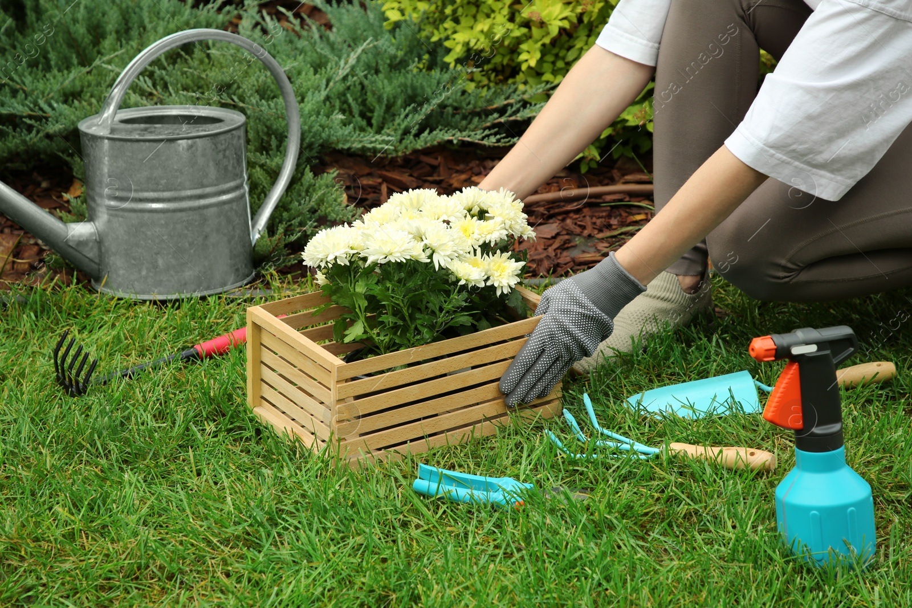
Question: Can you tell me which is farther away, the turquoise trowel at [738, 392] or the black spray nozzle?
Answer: the turquoise trowel

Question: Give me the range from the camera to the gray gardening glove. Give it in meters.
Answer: about 1.43 m

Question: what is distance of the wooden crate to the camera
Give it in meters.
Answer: about 1.36 m

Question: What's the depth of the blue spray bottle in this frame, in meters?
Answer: about 1.20 m

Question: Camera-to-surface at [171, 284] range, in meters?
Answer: about 1.86 m

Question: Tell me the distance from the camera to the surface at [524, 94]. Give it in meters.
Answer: about 2.20 m

